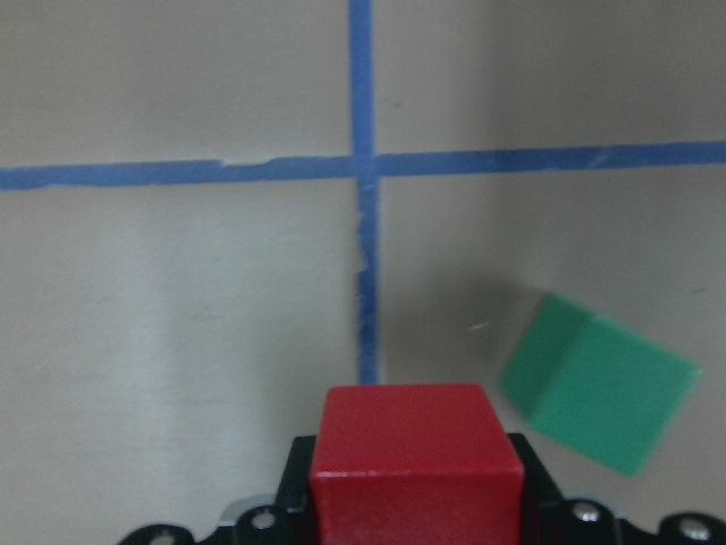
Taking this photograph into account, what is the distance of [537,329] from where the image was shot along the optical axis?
0.252 m

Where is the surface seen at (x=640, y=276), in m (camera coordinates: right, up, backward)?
(0.137, -0.002, -0.264)

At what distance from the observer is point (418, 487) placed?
120 millimetres

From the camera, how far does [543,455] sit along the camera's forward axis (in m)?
0.276

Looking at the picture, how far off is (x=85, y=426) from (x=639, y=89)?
1.054ft

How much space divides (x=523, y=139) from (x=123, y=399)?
0.238 m

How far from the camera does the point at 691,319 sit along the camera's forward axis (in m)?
0.269

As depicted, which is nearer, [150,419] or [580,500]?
[580,500]

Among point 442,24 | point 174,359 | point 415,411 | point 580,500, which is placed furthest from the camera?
point 174,359

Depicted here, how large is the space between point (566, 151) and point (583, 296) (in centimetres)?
7.3

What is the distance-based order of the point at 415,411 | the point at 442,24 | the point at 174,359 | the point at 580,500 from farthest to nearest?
the point at 174,359, the point at 442,24, the point at 415,411, the point at 580,500

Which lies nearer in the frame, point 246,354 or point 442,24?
point 442,24

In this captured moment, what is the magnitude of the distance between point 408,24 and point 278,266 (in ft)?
0.426

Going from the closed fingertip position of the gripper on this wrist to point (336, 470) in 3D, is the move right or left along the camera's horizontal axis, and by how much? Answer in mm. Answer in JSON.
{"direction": "left", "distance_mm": 19}

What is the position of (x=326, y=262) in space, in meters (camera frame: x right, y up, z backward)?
(-0.021, 0.004, -0.258)

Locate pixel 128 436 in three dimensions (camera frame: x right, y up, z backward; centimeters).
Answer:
(-12.4, -8.5, -27.1)

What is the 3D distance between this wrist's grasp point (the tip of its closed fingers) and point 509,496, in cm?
4.3

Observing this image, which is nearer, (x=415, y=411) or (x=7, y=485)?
(x=415, y=411)

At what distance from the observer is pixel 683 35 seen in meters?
0.248

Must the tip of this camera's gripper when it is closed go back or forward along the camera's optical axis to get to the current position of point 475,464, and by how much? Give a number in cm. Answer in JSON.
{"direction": "back", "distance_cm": 3.8}

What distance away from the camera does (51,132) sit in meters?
0.251

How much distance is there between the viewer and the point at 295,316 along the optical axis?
0.263 meters

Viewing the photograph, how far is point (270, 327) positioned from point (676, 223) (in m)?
0.209

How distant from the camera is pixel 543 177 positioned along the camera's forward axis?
25.3 centimetres

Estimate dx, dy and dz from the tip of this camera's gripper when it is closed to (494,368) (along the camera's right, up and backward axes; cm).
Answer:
(5.2, 0.9, -10.7)

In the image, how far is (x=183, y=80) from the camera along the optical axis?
0.818ft
